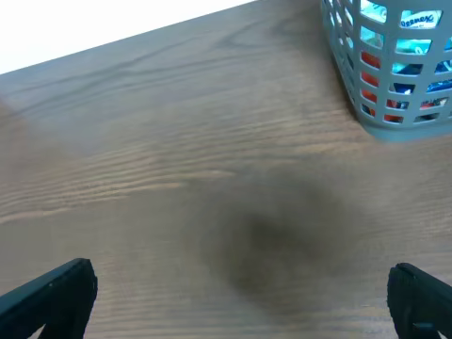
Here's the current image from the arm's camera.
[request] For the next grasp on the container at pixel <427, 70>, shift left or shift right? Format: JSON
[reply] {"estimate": "right"}
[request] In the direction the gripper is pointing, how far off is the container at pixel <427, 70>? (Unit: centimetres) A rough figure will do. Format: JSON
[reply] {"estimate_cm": 17}
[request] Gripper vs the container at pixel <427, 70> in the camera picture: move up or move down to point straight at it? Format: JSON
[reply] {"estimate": "up"}
